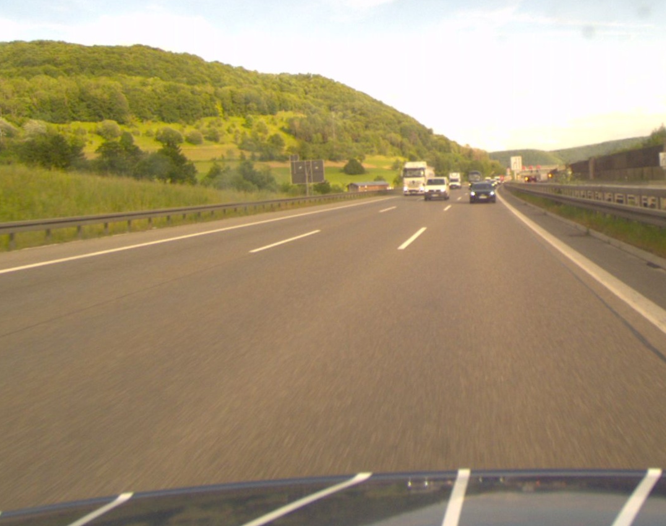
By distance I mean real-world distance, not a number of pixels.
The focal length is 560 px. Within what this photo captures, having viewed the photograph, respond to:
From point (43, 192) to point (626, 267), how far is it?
23.0 m

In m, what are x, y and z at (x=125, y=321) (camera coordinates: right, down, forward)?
(-2.45, 0.68, 8.11)

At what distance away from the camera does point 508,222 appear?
68.1 feet

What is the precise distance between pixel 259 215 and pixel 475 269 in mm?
22663

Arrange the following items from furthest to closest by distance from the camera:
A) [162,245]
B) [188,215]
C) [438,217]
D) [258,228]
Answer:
[188,215], [438,217], [258,228], [162,245]

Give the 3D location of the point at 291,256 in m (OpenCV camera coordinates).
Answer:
(-0.79, -0.20, 13.83)

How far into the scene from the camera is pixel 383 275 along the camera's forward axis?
10236 millimetres

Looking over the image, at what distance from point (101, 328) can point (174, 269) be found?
4.99 meters

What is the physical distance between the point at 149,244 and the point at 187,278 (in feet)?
25.2

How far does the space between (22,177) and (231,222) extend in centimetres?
874

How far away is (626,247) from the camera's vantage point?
36.6ft

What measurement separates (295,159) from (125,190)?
23709mm

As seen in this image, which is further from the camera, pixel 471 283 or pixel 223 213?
pixel 223 213

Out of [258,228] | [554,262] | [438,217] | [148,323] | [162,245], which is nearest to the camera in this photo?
[148,323]

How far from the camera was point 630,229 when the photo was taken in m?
12.6

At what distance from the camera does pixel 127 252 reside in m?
16.6

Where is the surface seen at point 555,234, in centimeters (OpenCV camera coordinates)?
(653, -77, 1547)

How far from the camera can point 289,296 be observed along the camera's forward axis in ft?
29.4

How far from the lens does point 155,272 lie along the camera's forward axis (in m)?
12.4

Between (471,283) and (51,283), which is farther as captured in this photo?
(51,283)

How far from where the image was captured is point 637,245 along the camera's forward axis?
409 inches

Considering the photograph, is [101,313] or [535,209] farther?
[535,209]

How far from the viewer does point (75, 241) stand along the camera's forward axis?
21.1 meters
